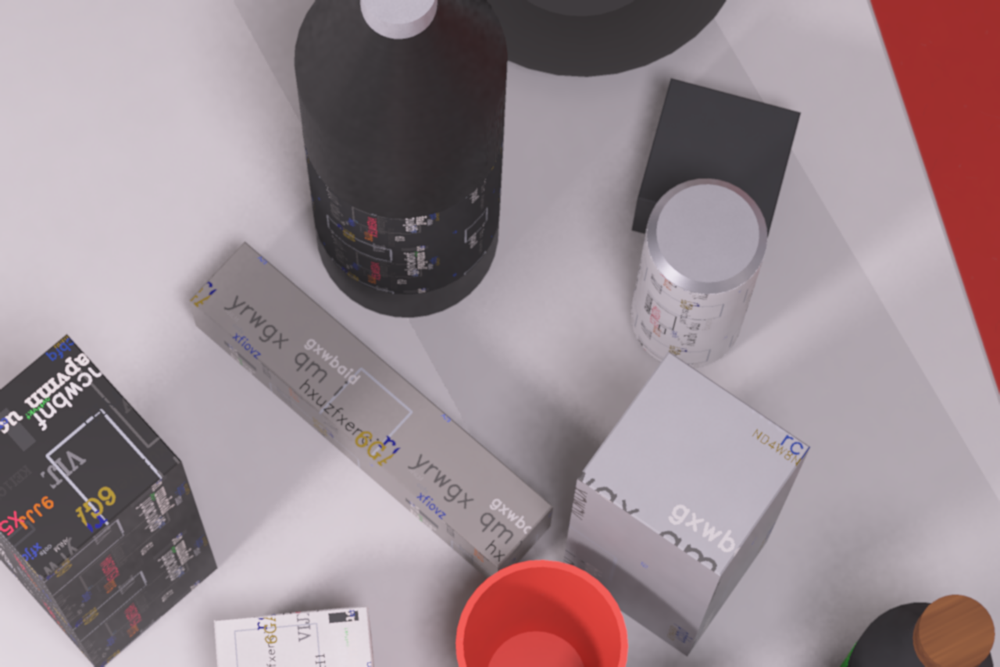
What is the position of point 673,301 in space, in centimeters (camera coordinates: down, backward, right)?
(-1.4, -143.3, 7.7)

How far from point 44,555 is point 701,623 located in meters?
0.303

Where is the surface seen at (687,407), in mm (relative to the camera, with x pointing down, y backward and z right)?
(31, -1333, 78)

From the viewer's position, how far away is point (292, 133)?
1562mm

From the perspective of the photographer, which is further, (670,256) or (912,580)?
(912,580)

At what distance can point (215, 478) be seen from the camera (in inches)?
59.66

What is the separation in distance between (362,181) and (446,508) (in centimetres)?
18.8

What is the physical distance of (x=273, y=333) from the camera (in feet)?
4.882

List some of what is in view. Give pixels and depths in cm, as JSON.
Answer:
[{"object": "can", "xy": [698, 271], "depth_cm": 140.6}]

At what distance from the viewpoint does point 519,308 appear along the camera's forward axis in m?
1.540

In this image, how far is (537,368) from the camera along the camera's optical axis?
153.2 cm

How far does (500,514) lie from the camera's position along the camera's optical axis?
4.812 ft

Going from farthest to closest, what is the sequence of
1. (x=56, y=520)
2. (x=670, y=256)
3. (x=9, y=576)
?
1. (x=9, y=576)
2. (x=670, y=256)
3. (x=56, y=520)

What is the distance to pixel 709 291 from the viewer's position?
1.407 meters

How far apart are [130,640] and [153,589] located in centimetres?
5.7

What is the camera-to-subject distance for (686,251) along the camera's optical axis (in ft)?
4.622

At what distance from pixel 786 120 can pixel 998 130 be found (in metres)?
0.846

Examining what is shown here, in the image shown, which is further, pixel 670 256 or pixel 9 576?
pixel 9 576
